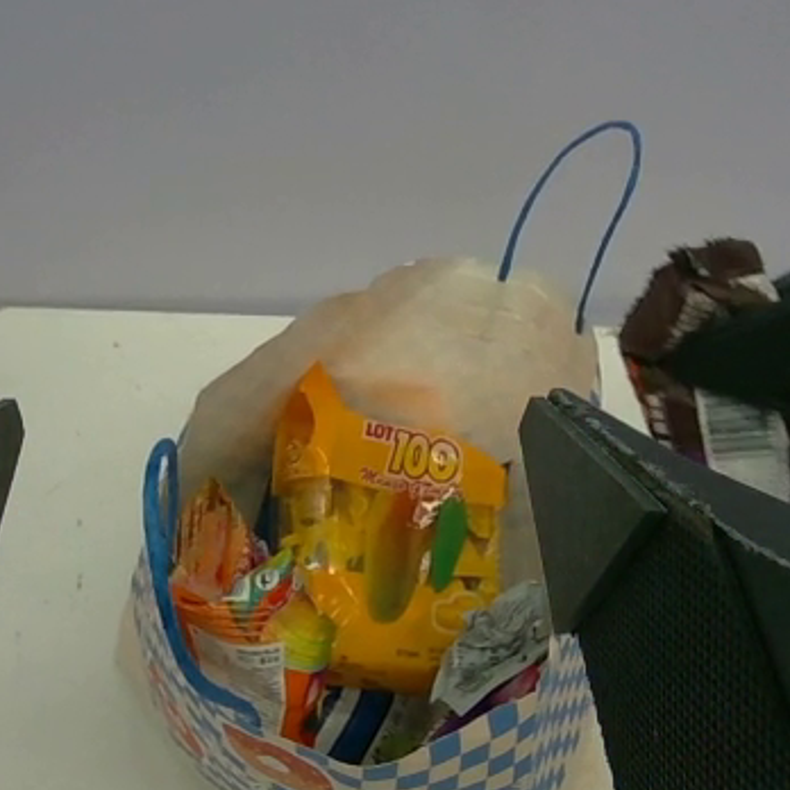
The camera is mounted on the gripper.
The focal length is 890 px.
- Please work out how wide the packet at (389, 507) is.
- roughly 131 mm
